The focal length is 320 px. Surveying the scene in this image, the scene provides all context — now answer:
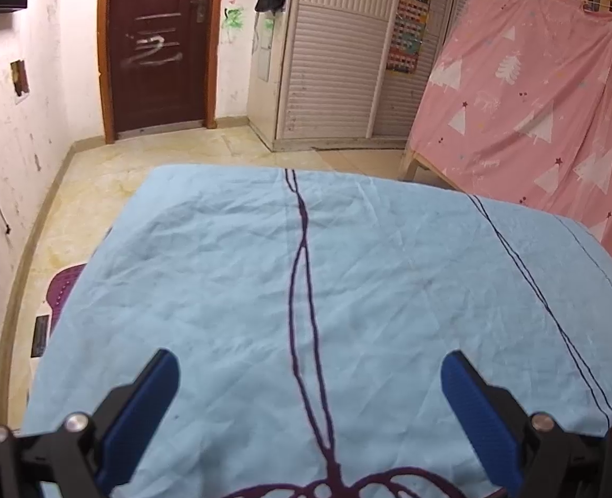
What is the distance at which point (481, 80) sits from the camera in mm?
1384

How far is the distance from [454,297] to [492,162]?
5.114ft

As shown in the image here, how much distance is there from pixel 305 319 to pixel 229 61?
2.558 meters

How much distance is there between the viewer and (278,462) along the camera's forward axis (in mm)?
114

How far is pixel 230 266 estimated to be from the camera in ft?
0.675

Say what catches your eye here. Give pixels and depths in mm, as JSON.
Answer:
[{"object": "light blue cloth", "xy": [384, 278], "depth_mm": 217}]

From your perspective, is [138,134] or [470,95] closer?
[470,95]

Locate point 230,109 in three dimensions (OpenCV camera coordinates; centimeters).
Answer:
(-62.1, -115.6, 246.7)

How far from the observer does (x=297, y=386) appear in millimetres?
145

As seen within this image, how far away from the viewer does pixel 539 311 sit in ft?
0.697

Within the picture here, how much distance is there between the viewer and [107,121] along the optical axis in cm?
201.4

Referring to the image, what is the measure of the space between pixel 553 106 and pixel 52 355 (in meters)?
1.778

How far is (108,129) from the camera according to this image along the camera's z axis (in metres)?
2.053

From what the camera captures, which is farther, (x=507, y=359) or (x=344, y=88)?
(x=344, y=88)

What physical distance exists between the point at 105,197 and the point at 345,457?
74.83 inches

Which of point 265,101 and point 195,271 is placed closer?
point 195,271

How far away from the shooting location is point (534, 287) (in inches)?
9.30

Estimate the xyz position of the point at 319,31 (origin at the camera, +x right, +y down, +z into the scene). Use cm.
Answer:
(8.4, -137.8, 173.0)
